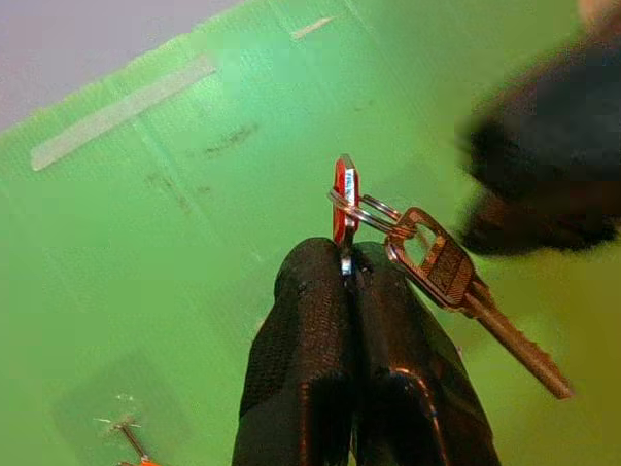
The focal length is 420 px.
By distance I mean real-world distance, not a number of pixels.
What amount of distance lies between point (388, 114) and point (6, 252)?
0.624 ft

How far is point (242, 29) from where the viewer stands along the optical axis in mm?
207

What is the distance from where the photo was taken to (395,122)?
0.689 feet

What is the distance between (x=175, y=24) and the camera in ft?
0.672

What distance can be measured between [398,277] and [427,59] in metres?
0.173

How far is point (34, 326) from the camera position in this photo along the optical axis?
0.188m

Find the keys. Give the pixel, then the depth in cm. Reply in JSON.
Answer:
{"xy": [429, 283], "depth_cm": 9.2}

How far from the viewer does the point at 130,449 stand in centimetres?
18.9

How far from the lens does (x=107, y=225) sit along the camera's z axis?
0.193 m

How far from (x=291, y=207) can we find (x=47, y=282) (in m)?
0.116

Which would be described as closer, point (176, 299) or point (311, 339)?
point (311, 339)

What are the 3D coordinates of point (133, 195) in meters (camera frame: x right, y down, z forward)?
(-0.083, -0.017, 0.195)

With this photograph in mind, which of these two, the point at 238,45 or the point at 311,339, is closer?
the point at 311,339

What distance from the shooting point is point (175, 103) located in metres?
0.201

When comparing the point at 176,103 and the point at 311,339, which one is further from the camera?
the point at 176,103

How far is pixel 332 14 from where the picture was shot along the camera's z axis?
211mm

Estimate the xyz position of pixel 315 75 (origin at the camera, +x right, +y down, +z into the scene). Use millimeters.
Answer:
(3, -78, 208)

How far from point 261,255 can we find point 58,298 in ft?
0.307
